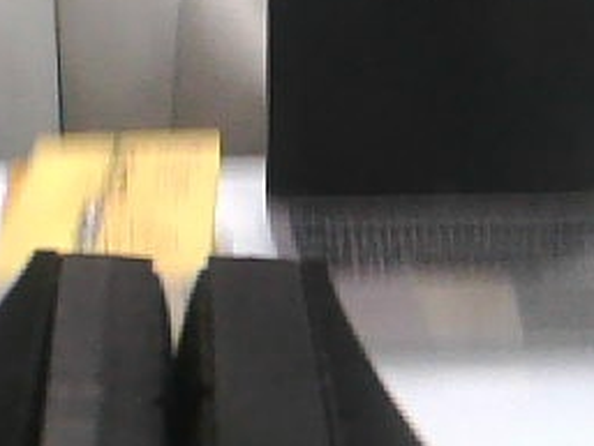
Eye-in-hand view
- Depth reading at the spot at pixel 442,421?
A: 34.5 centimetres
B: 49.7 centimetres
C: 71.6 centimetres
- C
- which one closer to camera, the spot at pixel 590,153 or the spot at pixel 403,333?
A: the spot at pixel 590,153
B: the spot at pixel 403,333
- B
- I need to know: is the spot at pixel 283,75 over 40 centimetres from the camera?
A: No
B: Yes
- B
